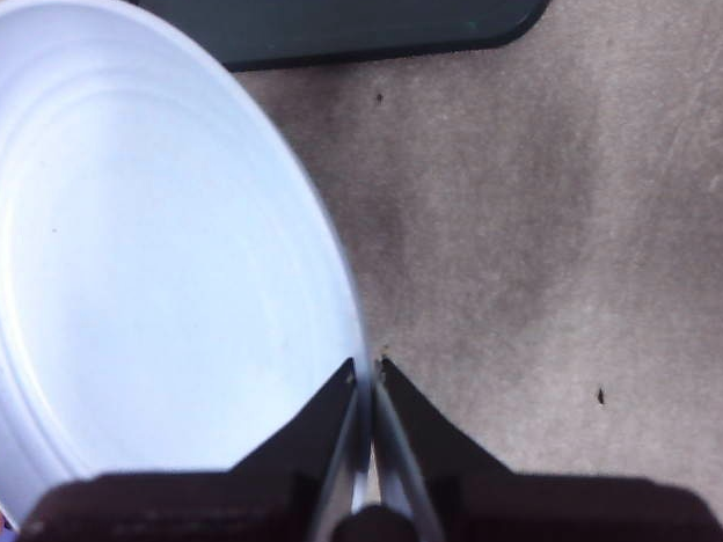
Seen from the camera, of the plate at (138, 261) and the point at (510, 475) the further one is the plate at (138, 261).
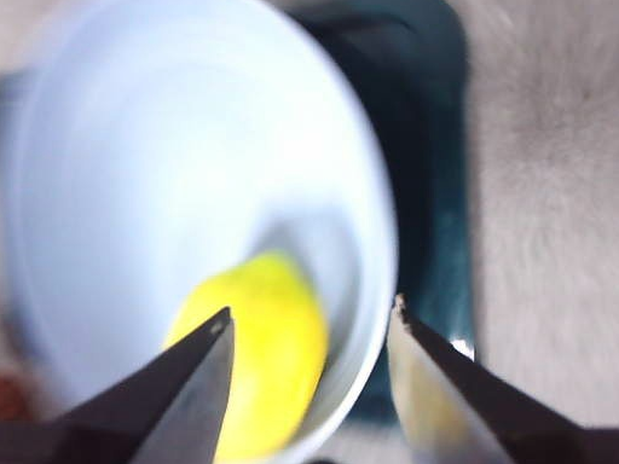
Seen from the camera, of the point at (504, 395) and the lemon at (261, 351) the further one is the lemon at (261, 351).
